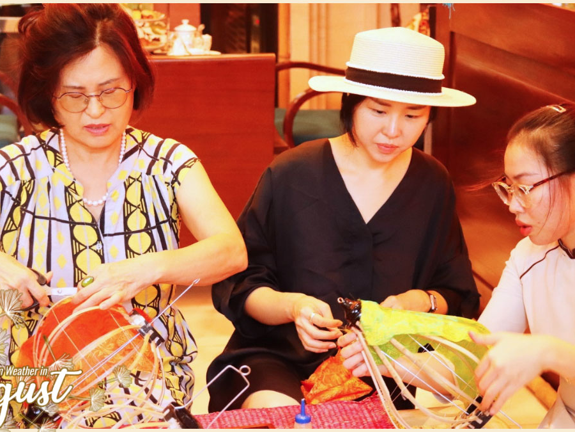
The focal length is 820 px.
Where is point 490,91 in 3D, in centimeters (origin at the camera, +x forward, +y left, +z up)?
(330, -82, 50)

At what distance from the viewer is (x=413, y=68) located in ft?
6.28

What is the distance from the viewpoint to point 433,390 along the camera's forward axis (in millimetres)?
1565

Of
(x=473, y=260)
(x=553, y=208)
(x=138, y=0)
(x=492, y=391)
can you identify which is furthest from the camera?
(x=138, y=0)

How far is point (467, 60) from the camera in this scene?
3.55m

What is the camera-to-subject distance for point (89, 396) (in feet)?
4.55

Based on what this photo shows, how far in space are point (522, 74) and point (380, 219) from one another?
126 centimetres

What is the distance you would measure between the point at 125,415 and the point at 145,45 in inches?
116

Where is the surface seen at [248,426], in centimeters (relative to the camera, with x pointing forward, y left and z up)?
(146, 7, -37)

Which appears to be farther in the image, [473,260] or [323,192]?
[473,260]

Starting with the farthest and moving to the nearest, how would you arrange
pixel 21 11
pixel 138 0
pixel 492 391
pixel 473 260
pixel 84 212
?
pixel 21 11, pixel 138 0, pixel 473 260, pixel 84 212, pixel 492 391

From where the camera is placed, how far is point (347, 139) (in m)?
2.15

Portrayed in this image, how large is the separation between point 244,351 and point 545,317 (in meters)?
0.72

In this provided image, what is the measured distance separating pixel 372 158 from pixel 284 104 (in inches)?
181

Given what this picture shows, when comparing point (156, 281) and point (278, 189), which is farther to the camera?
point (278, 189)

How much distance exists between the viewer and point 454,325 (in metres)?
1.41

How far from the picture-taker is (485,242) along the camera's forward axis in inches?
139

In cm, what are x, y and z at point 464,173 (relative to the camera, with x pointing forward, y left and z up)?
(361, -78, 19)

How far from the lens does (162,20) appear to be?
14.1 ft

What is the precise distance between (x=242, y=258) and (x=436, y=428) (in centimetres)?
64

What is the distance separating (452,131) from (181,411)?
263 cm

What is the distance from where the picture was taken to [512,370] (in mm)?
1336

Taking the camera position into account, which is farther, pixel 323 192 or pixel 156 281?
pixel 323 192
